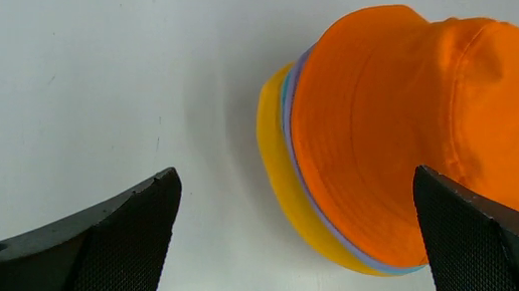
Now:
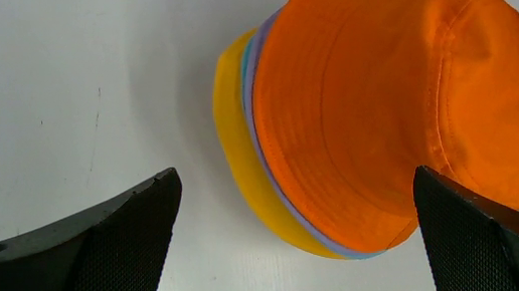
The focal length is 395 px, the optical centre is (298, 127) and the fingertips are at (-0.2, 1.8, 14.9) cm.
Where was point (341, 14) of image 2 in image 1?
[368, 46]
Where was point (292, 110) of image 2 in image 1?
[325, 132]
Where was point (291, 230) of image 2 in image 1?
[329, 245]
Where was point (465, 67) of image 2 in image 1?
[477, 88]
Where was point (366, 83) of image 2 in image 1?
[390, 105]
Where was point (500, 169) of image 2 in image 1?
out of view
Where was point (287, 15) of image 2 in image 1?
[320, 49]
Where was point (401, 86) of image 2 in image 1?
[420, 106]
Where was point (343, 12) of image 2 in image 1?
[370, 44]
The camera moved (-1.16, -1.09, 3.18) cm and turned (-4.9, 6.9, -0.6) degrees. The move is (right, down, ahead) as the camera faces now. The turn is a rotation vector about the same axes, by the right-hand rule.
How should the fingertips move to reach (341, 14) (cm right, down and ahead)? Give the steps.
In image 1: (368, 46)
Lens distortion: small
With the camera's turn undone = (368, 46) rotated by (4.9, -6.9, 0.6) degrees = (322, 12)
Shift in x = 322 − 341 = -19 px
Pixels from centre = 322 − 298 = 24 px
Depth = (focal length × move right − pixels from centre × move ahead) ÷ shift = (395 × (-1.16) − 24 × 3.18) ÷ (-19) = (-458.2 − 76.32) ÷ (-19) = -534.52 ÷ (-19) = 28.1 cm
Right of the camera = (x − centre x) × depth ÷ focal length = (341 − 298) × 28.1 ÷ 395 = 3.1 cm
Down from the camera = (y − centre y) × depth ÷ focal length = (14 − 127) × 28.1 ÷ 395 = -8.0 cm
From the fingertips = (right, down, depth) − fingertips = (3.1, -8.0, 28.1) − (-0.2, 1.8, 14.9) = (3.3, -9.8, 13.2) cm
Between the fingers? no
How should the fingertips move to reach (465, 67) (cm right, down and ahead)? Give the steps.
In image 1: (477, 88)
Lens distortion: small
With the camera's turn undone = (477, 88) rotated by (4.9, -6.9, 0.6) degrees = (425, 58)
Shift in x = 425 − 465 = -40 px
Pixels from centre = 425 − 298 = 127 px
Depth = (focal length × move right − pixels from centre × move ahead) ÷ shift = (395 × (-1.16) − 127 × 3.18) ÷ (-40) = (-458.2 − 403.86) ÷ (-40) = -862.06 ÷ (-40) = 21.6 cm
Right of the camera = (x − centre x) × depth ÷ focal length = (465 − 298) × 21.6 ÷ 395 = 9.1 cm
Down from the camera = (y − centre y) × depth ÷ focal length = (67 − 127) × 21.6 ÷ 395 = -3.3 cm
From the fingertips = (right, down, depth) − fingertips = (9.1, -3.3, 21.6) − (-0.2, 1.8, 14.9) = (9.3, -5.1, 6.7) cm
Between the fingers? no
